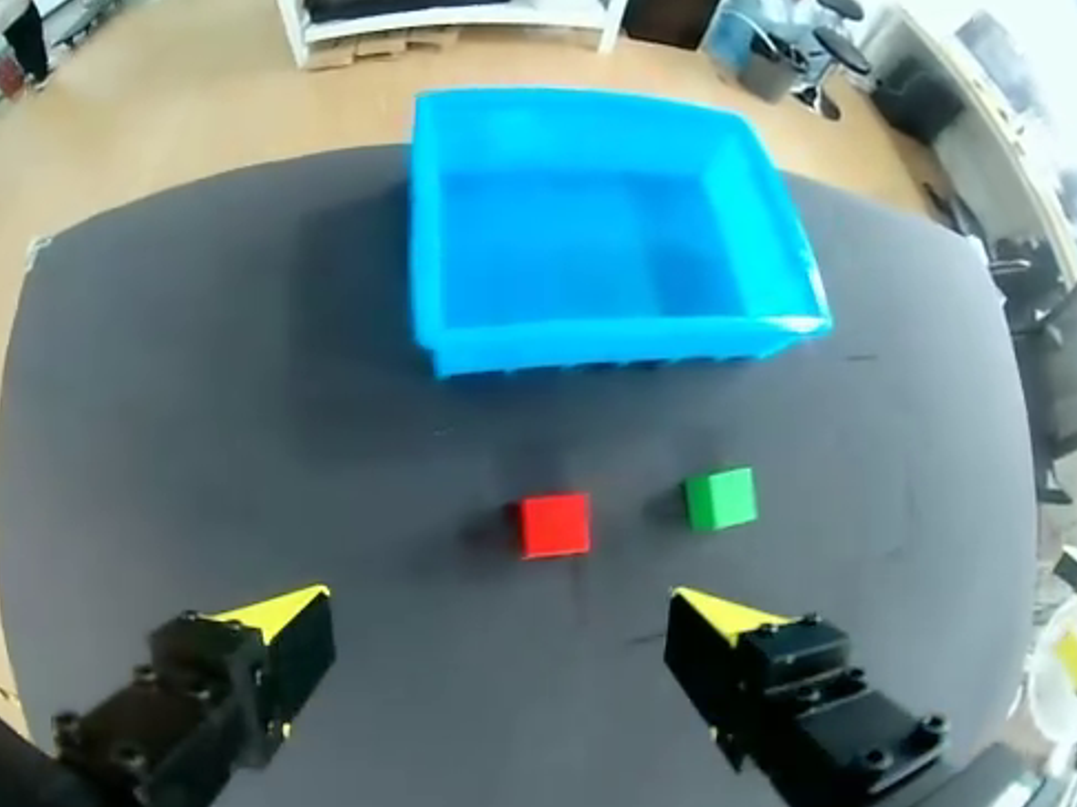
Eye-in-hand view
Does the width of the red cube at (553, 520) exceed 0.9 inches?
Answer: Yes.
Taking depth into account, what's the distance between the blue plastic box at (593, 226) and the red cube at (553, 520)? (Unit: inches) Roughly is fine. Reply in plain English.
Answer: Around 8 inches.
Which would the camera see as farther away: the blue plastic box or the green cube at (722, 498)? Reply in plain English.
Answer: Farther: the blue plastic box
